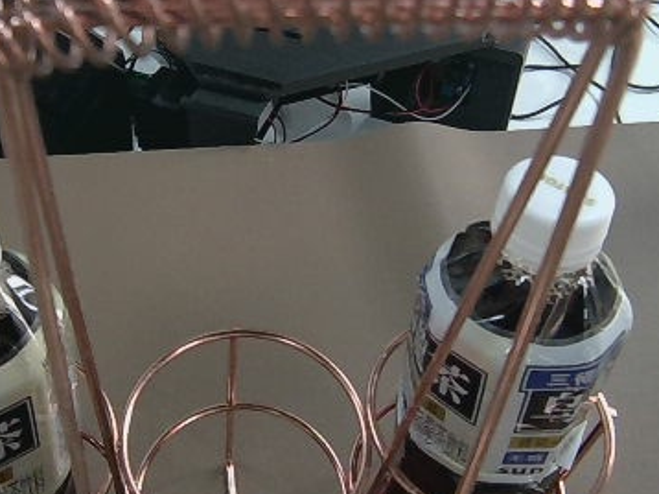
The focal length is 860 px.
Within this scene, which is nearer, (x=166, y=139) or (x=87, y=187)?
(x=87, y=187)

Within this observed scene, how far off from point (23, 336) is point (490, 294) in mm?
136

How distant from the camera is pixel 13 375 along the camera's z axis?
0.229 meters

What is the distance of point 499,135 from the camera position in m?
0.578

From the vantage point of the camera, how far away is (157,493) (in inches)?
15.58

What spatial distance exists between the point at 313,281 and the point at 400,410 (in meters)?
0.166

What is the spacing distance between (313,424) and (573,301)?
20.3cm

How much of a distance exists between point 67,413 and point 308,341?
0.295m

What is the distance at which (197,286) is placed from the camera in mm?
473

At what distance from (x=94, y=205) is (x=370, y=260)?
16.7 cm

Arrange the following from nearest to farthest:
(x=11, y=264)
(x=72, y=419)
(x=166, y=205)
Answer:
1. (x=72, y=419)
2. (x=11, y=264)
3. (x=166, y=205)

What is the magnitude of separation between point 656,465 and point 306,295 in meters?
0.193

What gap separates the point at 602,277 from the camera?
0.866 feet

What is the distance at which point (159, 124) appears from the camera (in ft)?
1.905

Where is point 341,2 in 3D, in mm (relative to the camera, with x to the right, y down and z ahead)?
(2, -33, 117)

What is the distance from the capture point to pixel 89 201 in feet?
1.656

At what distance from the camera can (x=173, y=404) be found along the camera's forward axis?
427mm

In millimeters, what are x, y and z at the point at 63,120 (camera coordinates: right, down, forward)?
(-187, -89, 586)

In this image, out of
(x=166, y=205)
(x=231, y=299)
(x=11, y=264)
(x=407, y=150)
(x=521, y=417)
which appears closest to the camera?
(x=11, y=264)

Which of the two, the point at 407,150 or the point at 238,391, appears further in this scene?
the point at 407,150

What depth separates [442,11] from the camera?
12.0 centimetres

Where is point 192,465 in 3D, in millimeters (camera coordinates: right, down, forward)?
(-66, 104, 407)

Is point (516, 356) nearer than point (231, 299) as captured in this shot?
Yes
